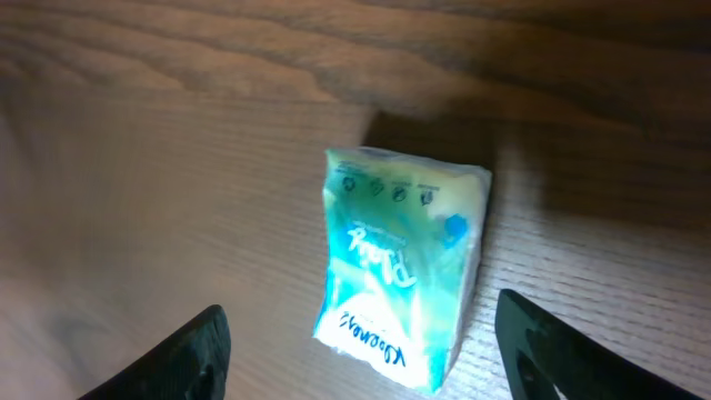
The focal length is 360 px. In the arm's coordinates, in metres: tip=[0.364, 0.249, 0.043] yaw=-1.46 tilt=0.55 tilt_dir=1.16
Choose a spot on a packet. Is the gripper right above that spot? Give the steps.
Packet: pixel (403, 200)
Where the gripper would land: (385, 298)
Error right in the image ≈ 0.006 m
Error up in the image ≈ 0.033 m
Image right, in the arm's axes = (cos(yaw), sin(yaw)) = (cos(-1.46), sin(-1.46)) = (0.111, -0.994)
Image up, in the arm's axes = (-sin(yaw), cos(yaw)) = (0.994, 0.111)
Move = error right × image right + error up × image up = 0.006 × (0.111, -0.994) + 0.033 × (0.994, 0.111) = (0.033, -0.002) m
Goal = tip + move = (0.364, 0.249) + (0.033, -0.002) = (0.397, 0.247) m
Distance to move = √(0.033² + (-0.002)²) = 0.033 m
Lined up (within 0.02 m)? 0.033 ≥ 0.02, so no
